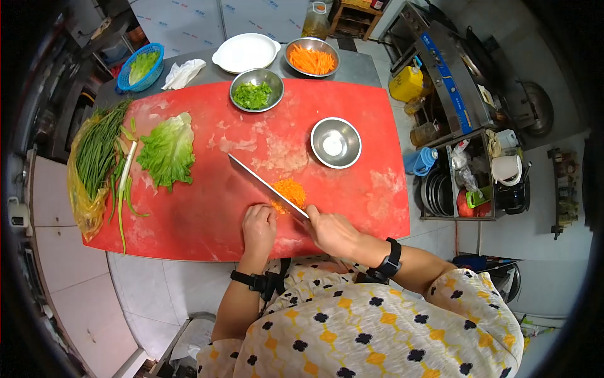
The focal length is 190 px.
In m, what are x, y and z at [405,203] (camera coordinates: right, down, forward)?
(0.315, 0.064, 0.533)

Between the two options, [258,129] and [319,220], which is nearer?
[319,220]

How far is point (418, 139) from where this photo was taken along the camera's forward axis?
1.42 meters

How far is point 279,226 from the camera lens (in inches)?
18.45

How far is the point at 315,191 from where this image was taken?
0.49 metres

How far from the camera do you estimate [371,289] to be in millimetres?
229

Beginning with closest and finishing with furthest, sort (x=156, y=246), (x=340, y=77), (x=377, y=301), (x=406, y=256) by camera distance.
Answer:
(x=377, y=301)
(x=406, y=256)
(x=156, y=246)
(x=340, y=77)

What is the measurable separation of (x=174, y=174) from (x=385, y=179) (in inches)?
23.03

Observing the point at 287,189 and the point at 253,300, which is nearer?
the point at 253,300

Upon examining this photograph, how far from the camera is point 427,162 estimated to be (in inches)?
45.93

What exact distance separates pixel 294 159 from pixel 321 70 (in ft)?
1.00

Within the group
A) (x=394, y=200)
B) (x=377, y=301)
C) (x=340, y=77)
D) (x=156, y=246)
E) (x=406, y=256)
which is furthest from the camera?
(x=340, y=77)

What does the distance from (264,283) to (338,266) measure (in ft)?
0.59

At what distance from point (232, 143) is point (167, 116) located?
0.24m

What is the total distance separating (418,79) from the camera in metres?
1.21

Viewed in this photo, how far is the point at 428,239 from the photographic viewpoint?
1.42 m

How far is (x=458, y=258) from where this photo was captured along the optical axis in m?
1.49

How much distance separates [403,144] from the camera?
5.029 ft

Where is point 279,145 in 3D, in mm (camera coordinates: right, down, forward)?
(-61, -97, 497)

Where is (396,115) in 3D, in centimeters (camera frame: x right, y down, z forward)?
(84.3, -60.8, 152.6)

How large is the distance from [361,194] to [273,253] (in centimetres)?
28.2

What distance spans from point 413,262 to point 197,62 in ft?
2.53
